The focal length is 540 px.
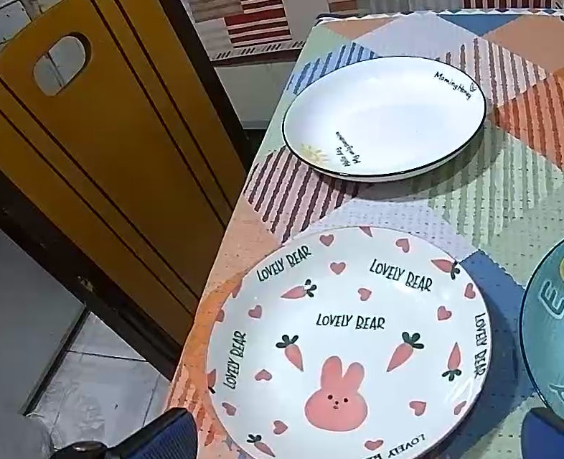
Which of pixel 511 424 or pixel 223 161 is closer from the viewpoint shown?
pixel 511 424

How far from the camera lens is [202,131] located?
2.586 ft

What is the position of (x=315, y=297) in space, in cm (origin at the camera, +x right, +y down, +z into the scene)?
(2.6, 5.4, 42.1)

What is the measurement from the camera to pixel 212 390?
1.183 feet

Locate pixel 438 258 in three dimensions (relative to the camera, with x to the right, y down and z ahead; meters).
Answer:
(0.115, 0.020, 0.384)

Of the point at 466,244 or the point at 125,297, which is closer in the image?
the point at 466,244

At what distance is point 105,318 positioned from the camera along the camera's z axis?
0.627m

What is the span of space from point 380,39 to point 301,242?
39.0cm

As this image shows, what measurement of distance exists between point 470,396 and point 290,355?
0.458 ft

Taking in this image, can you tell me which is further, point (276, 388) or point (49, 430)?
point (49, 430)

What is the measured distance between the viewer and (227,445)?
0.364m

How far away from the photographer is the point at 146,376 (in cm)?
137.8

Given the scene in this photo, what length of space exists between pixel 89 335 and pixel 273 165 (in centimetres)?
119.4

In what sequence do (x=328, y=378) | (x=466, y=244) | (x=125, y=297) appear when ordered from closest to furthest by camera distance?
(x=328, y=378) → (x=466, y=244) → (x=125, y=297)

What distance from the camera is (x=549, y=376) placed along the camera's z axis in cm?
31.0

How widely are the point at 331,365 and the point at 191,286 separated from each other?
0.445 meters

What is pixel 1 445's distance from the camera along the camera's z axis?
44.30 inches

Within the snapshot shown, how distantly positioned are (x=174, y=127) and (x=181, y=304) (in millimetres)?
251

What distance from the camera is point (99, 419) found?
1.326 metres

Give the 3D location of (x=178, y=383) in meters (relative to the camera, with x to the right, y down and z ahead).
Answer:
(-0.085, 0.121, 0.411)

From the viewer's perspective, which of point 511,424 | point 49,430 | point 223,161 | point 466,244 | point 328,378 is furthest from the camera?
point 49,430

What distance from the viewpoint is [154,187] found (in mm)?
724

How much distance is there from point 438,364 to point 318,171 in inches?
8.35
